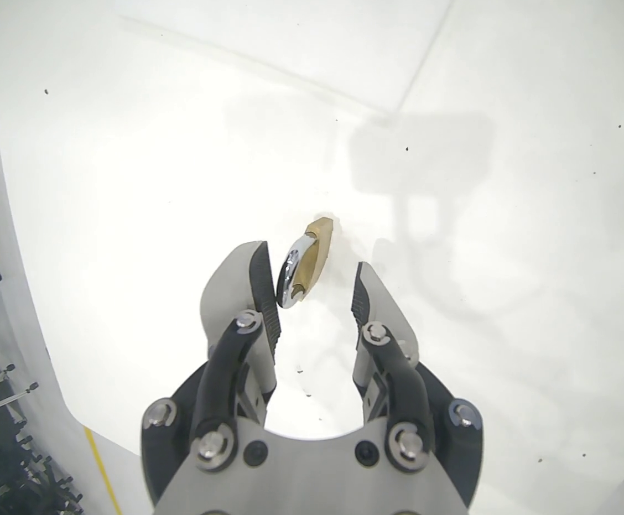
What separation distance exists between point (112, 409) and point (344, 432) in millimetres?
297

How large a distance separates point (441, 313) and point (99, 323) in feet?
1.056

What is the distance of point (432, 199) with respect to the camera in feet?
0.492

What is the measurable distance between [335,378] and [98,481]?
11.664ft

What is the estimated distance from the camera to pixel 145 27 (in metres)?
0.168

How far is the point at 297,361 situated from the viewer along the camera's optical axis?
0.210m

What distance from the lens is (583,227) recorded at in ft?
0.435

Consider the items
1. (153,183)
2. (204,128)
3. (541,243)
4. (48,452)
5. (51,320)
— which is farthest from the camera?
(48,452)

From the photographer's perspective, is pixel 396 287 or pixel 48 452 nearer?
pixel 396 287

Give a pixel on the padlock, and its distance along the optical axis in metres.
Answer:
(318,235), 0.146 metres

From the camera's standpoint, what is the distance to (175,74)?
170 millimetres

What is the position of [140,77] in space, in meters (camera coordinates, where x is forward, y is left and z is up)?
(0.178, 0.116, 0.121)

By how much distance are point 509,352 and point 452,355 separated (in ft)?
0.115

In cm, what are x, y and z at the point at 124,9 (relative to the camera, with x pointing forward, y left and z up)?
(16.8, 12.4, 16.4)

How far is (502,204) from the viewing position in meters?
0.141

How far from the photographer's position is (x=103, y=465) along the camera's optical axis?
2.098 meters

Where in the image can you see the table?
[139, 172]

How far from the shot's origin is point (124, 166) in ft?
0.662

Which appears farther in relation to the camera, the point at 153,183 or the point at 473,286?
the point at 153,183
